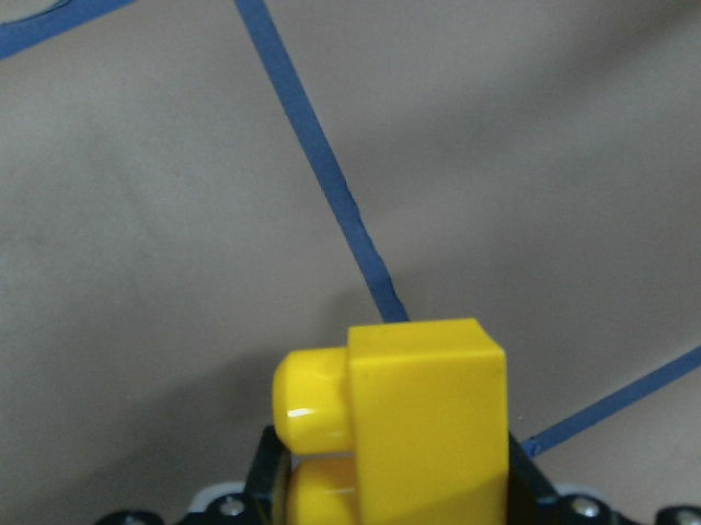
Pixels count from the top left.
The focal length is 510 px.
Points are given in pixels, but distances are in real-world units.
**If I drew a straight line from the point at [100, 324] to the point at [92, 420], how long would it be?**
3.9 centimetres

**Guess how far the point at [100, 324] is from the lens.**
19.3 centimetres

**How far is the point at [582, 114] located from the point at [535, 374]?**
11.4 centimetres

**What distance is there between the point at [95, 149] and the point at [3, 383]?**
9.6 centimetres

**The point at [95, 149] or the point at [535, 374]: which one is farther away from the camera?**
the point at [535, 374]

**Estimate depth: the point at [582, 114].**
21.1 centimetres

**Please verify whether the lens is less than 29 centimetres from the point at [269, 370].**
yes

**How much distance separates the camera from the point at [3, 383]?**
19.1 centimetres

